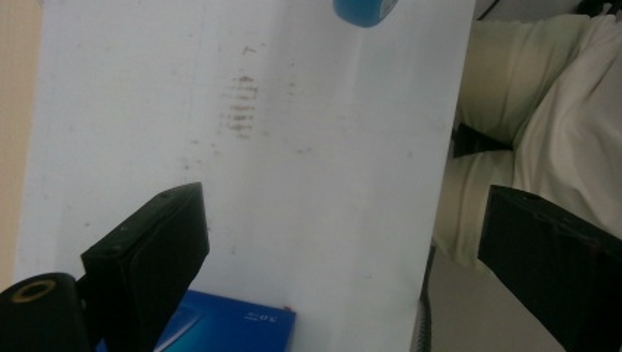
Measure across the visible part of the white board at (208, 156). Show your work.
True size: about 50.1 cm
Endpoints: (31, 137), (438, 181)
Size in pixels = sqrt((438 - 31)^2 + (181 - 137)^2) = 409 px
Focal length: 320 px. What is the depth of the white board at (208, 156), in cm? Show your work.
Distance = focal length * true size / size in pixels = 320 * 50.1 / 409 = 39.2 cm
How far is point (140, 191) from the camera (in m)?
0.39
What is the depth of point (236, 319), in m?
0.34
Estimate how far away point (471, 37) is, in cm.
46.5
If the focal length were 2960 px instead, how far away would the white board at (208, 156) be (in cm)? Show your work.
Distance = focal length * true size / size in pixels = 2960 * 50.1 / 409 = 362.6 cm
